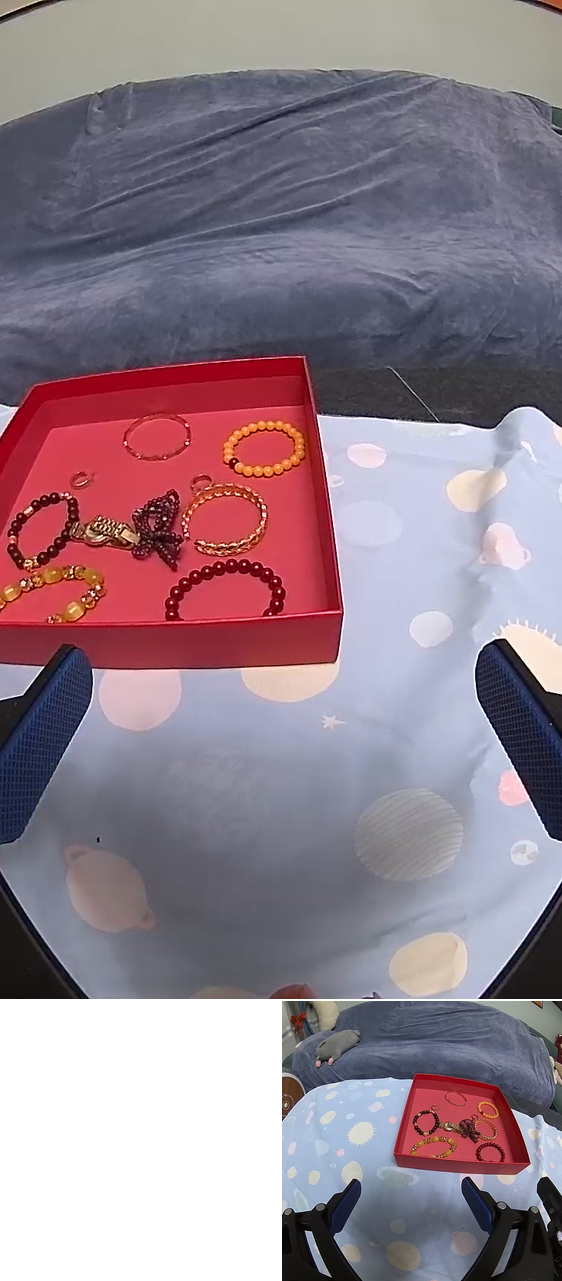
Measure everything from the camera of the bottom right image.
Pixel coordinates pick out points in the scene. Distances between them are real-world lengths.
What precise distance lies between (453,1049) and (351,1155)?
87.1 centimetres

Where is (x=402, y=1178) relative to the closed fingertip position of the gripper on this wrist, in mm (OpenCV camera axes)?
(-20, 28, 83)

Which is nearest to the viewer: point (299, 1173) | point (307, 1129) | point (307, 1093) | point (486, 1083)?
point (299, 1173)

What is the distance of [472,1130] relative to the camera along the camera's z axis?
0.858 ft

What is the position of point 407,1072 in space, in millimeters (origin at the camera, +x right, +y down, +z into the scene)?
(-78, -417, 723)

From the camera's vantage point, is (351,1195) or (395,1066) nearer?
(351,1195)

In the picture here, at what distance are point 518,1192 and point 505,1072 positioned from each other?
0.82 meters

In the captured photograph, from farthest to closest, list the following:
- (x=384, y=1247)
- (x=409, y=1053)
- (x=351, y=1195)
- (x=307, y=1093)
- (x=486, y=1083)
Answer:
(x=486, y=1083)
(x=409, y=1053)
(x=307, y=1093)
(x=384, y=1247)
(x=351, y=1195)

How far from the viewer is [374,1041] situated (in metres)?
0.88

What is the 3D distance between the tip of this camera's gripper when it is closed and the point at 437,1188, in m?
0.09

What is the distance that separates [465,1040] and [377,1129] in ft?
3.40

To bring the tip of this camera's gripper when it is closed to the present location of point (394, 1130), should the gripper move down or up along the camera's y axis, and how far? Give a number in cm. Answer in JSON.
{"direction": "up", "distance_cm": 5.8}

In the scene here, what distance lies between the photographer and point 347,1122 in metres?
0.28

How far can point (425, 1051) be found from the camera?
0.69 meters

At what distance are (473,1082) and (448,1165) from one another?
0.25 meters

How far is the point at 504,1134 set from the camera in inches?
10.73

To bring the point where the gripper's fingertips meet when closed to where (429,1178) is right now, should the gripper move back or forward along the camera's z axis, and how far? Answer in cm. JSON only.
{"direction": "forward", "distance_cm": 8.5}

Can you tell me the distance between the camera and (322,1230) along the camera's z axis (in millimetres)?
37

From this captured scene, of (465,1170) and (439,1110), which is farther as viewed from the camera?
(439,1110)

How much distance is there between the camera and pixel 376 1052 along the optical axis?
27.32 inches

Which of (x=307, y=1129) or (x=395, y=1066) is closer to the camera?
(x=307, y=1129)

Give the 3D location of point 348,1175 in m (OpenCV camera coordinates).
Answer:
(-0.131, 0.063, 0.208)

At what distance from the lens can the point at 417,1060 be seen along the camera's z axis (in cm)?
68.1

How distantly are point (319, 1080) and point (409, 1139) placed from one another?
992 millimetres

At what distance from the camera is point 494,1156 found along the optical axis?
0.24 m

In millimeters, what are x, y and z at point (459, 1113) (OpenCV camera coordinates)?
(89, -65, 304)

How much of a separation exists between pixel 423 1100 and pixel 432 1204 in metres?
0.24
